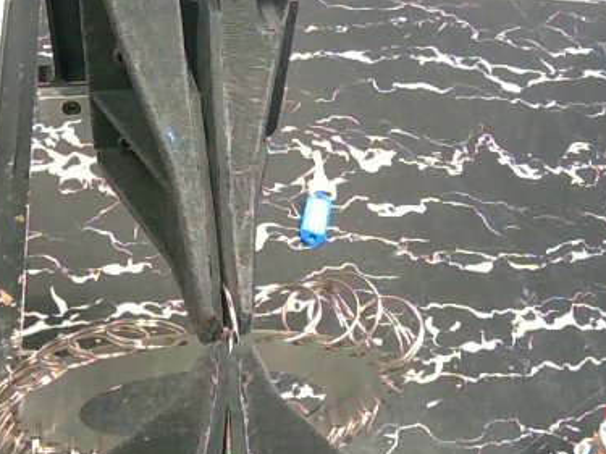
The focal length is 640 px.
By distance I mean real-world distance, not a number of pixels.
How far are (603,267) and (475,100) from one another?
197mm

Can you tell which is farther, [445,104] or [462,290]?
[445,104]

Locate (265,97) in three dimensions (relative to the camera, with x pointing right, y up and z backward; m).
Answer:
(-0.009, 0.031, -0.154)

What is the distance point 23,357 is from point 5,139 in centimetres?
19.1

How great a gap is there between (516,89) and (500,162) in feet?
0.341

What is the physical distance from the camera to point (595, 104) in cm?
69.2

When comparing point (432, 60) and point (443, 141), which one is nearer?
point (443, 141)

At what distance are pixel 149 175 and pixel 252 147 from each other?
0.148 ft

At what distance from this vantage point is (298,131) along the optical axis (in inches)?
22.45

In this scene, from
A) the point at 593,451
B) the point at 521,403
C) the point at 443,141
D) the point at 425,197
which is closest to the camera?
the point at 593,451

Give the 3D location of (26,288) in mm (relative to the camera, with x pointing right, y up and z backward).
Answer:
(-196, -43, -430)

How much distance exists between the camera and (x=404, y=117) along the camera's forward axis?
0.613 meters

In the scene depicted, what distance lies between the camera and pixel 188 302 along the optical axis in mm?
156

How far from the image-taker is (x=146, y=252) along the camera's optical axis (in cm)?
46.8

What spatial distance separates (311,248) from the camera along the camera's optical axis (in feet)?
1.672

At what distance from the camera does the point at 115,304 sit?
0.441 metres

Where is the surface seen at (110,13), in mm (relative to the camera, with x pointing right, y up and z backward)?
(-43, 48, -142)

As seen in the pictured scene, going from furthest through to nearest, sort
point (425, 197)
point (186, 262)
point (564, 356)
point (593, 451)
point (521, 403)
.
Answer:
point (425, 197) > point (564, 356) > point (521, 403) > point (593, 451) > point (186, 262)

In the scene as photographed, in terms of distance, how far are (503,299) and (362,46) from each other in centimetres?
28.6

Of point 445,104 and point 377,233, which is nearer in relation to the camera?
point 377,233

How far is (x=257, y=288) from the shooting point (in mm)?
478

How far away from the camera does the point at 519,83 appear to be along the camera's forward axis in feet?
2.234

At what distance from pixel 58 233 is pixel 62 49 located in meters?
0.301
